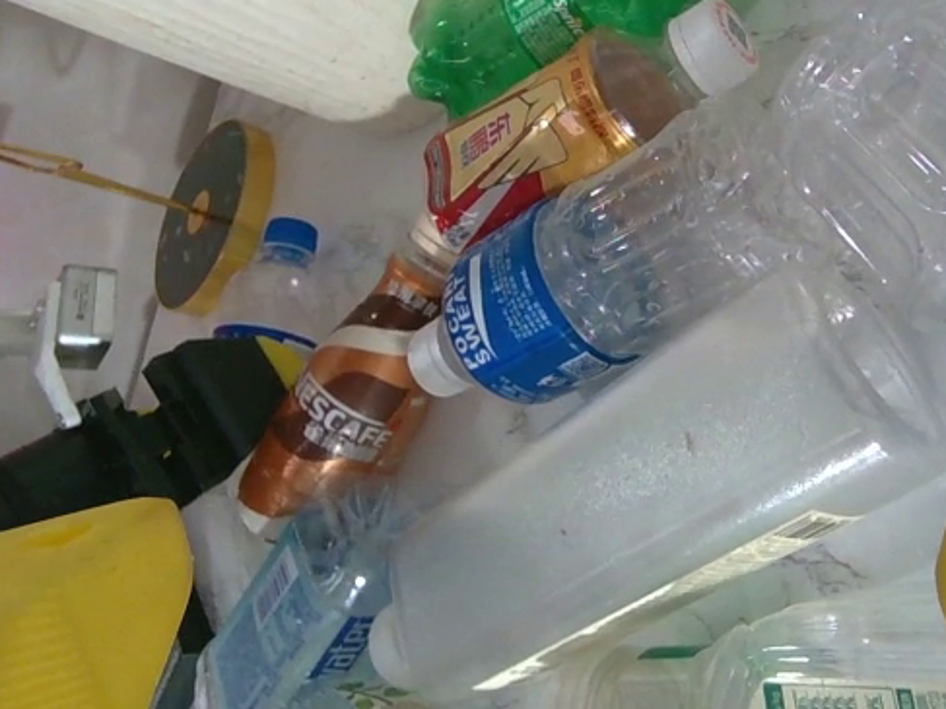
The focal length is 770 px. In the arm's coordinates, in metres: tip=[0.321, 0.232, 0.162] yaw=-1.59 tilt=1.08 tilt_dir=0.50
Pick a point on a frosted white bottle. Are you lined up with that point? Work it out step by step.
Frosted white bottle: pixel (676, 515)
Spot straight below the gripper: (867, 571)
Gap right in the image ≈ -0.047 m
Gap up in the image ≈ 0.014 m
Image right, in the arm's axes = (cos(yaw), sin(yaw)) = (cos(-1.59), sin(-1.59)) = (-0.019, -1.000)
Image up, in the arm's axes = (-sin(yaw), cos(yaw)) = (1.000, -0.019)
Move = gap right · image right + gap up · image up = -0.047 · (-0.019, -1.000) + 0.014 · (1.000, -0.019) = (0.015, 0.047) m
Goal = tip + move = (0.321, 0.232) + (0.015, 0.047) = (0.336, 0.279) m
Distance to move = √(0.015² + 0.047²) = 0.049 m
Lined up (within 0.02 m)? 0.049 ≥ 0.02, so no
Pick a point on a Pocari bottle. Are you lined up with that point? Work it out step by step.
Pocari bottle: pixel (579, 282)
Spot straight below the gripper: (867, 571)
Gap right in the image ≈ -0.074 m
Gap up in the image ≈ 0.083 m
Image right, in the arm's axes = (cos(yaw), sin(yaw)) = (cos(-1.59), sin(-1.59)) = (-0.019, -1.000)
Image up, in the arm's axes = (-sin(yaw), cos(yaw)) = (1.000, -0.019)
Move = gap right · image right + gap up · image up = -0.074 · (-0.019, -1.000) + 0.083 · (1.000, -0.019) = (0.084, 0.072) m
Goal = tip + move = (0.321, 0.232) + (0.084, 0.072) = (0.405, 0.304) m
Distance to move = √(0.084² + 0.072²) = 0.111 m
Lined up (within 0.02 m)? 0.111 ≥ 0.02, so no
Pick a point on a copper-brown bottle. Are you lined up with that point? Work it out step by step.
Copper-brown bottle: pixel (356, 406)
Spot straight below the gripper: (867, 571)
Gap right in the image ≈ -0.219 m
Gap up in the image ≈ 0.072 m
Image right, in the arm's axes = (cos(yaw), sin(yaw)) = (cos(-1.59), sin(-1.59)) = (-0.019, -1.000)
Image up, in the arm's axes = (-sin(yaw), cos(yaw)) = (1.000, -0.019)
Move = gap right · image right + gap up · image up = -0.219 · (-0.019, -1.000) + 0.072 · (1.000, -0.019) = (0.076, 0.218) m
Goal = tip + move = (0.321, 0.232) + (0.076, 0.218) = (0.397, 0.450) m
Distance to move = √(0.076² + 0.218²) = 0.231 m
Lined up (within 0.02 m)? 0.231 ≥ 0.02, so no
